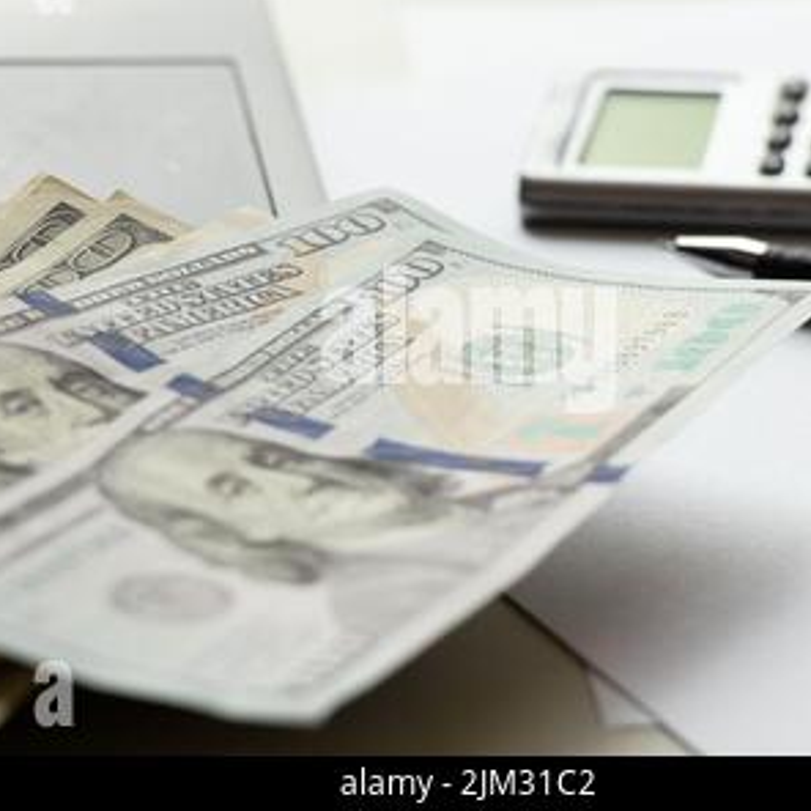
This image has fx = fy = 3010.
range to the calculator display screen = 0.644 metres.
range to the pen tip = 0.586 metres.
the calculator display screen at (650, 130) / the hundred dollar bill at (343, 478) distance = 0.181 metres.
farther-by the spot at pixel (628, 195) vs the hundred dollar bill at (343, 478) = 0.131 metres.
